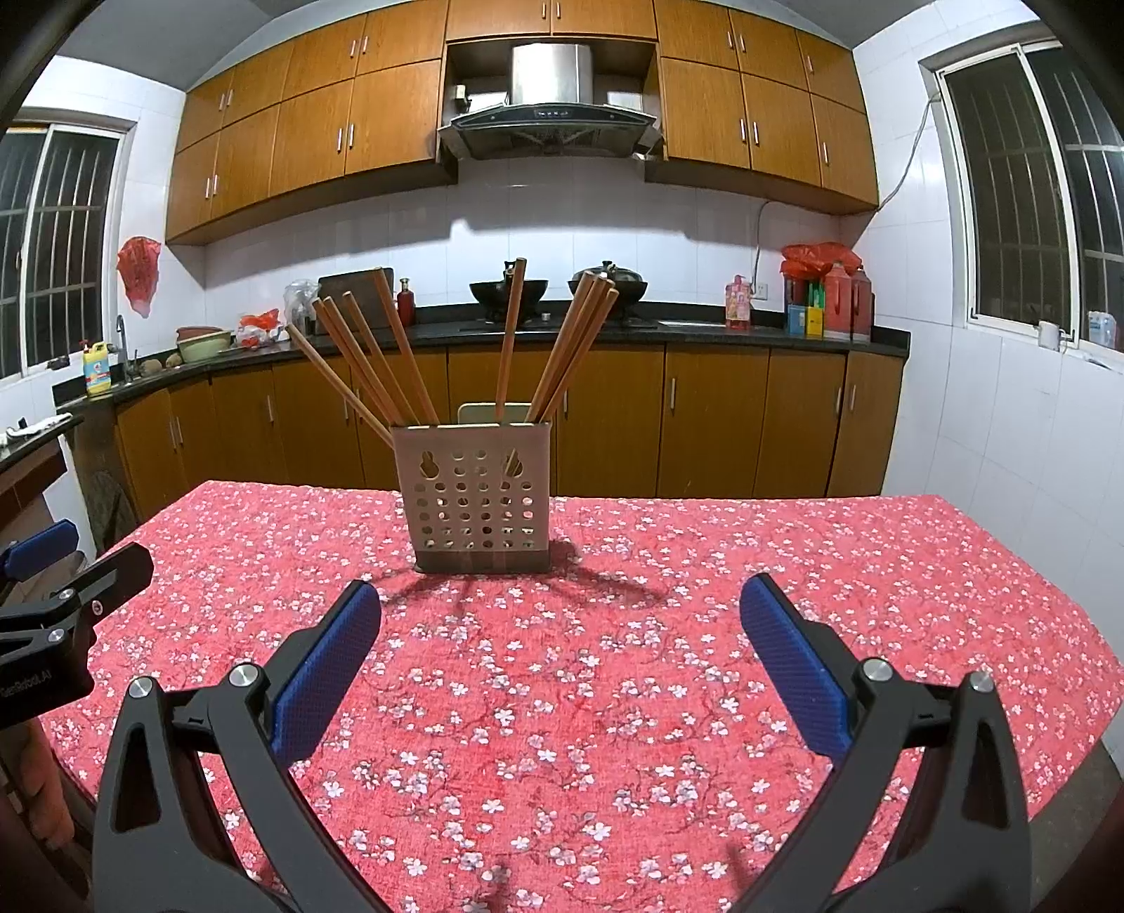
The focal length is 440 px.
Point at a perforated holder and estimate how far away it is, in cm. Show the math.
Position in the image: (474, 483)
Endpoints: (403, 500), (549, 497)
Apparent size = sqrt((549 - 403)^2 + (500 - 497)^2) = 146 px
Actual size ≈ 12.7 cm
Distance = focal length * actual size / apparent size = 440 * 12.7 / 146 = 38.3 cm
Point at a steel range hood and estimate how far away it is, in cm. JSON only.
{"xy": [552, 115], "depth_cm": 127.3}
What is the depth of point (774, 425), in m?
1.557
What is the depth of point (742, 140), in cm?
134.7
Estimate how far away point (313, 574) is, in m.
0.366
